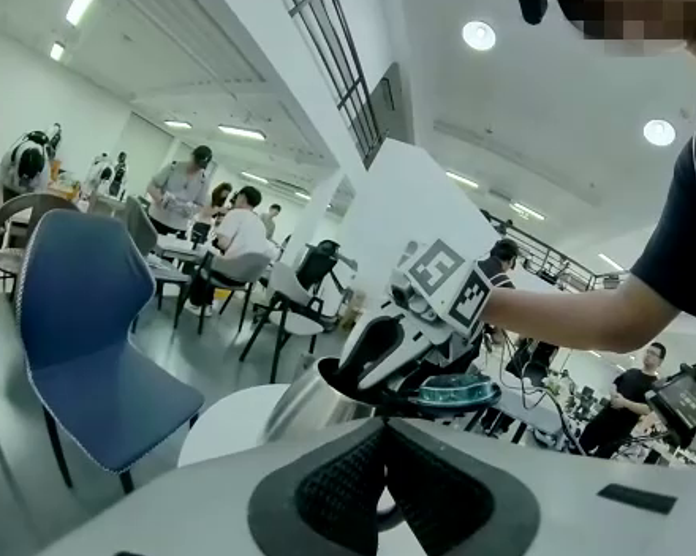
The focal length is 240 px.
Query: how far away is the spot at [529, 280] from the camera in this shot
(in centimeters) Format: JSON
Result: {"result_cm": 418.3}
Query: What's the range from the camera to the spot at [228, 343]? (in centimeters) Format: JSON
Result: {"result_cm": 204.2}
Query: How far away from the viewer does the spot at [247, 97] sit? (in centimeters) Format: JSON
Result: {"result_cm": 327.3}
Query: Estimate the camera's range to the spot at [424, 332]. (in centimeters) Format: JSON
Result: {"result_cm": 23.8}
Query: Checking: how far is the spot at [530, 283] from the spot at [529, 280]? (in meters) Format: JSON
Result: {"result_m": 0.083}
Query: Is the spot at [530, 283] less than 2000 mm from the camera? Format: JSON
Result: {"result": false}
